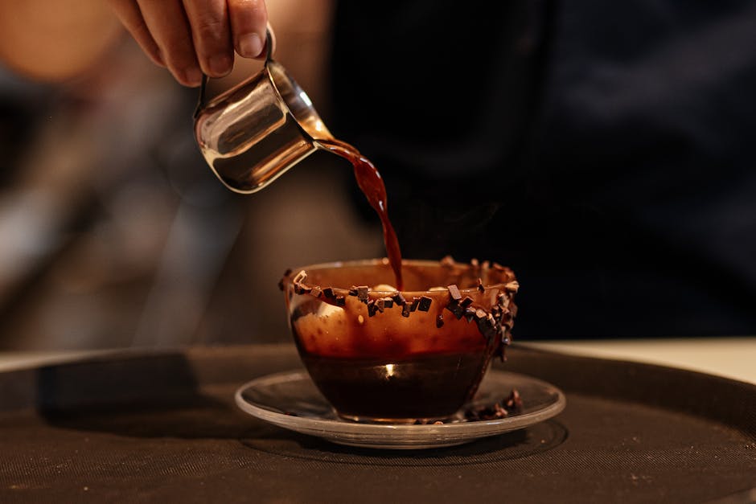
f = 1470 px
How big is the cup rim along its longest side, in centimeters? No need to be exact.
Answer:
Around 10 cm.
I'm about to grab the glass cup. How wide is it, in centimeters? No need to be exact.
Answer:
Around 9 cm.
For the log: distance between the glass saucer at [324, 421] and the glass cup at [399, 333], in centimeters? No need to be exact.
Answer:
Around 5 cm.
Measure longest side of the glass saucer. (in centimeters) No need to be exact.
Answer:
Around 13 cm.
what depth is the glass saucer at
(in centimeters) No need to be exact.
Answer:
Around 58 cm.
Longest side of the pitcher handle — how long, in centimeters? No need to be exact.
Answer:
Around 5 cm.
